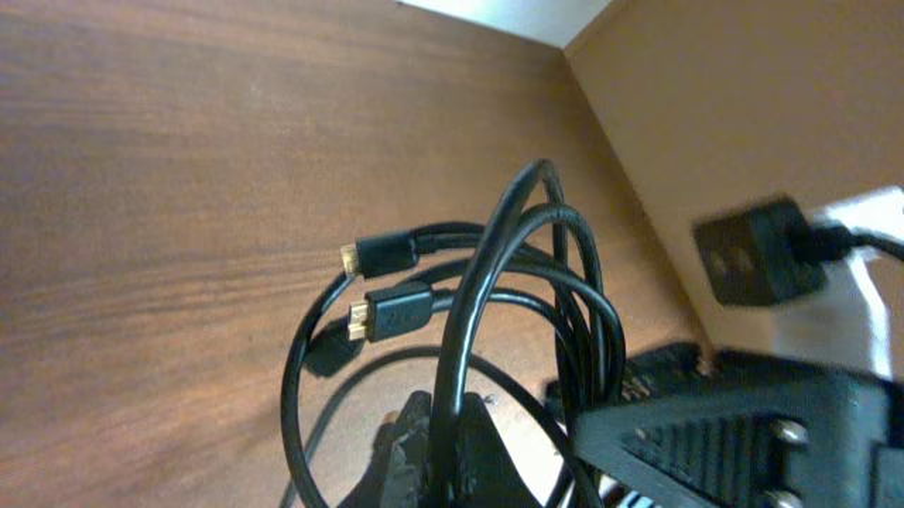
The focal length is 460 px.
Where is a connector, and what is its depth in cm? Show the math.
Location: (393, 311)
Edge pixels: (385, 290), (395, 336)
Size in pixels = √((395 − 385)² + (336 − 290)²) = 47 px
True size ≈ 1.5 cm
Distance = focal length × true size ÷ size in pixels = 460 × 1.5 ÷ 47 = 14.7 cm
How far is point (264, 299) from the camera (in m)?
0.392
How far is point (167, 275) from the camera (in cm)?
35.5
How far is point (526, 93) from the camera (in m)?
0.814
